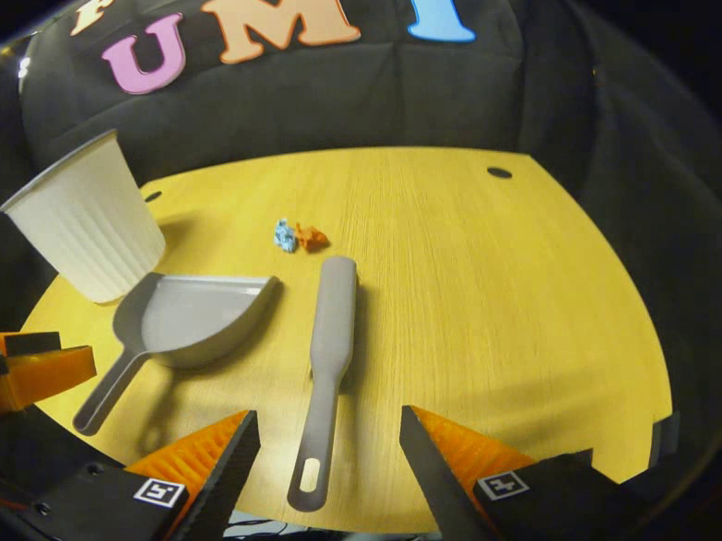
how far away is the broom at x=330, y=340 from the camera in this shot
7.5 inches.
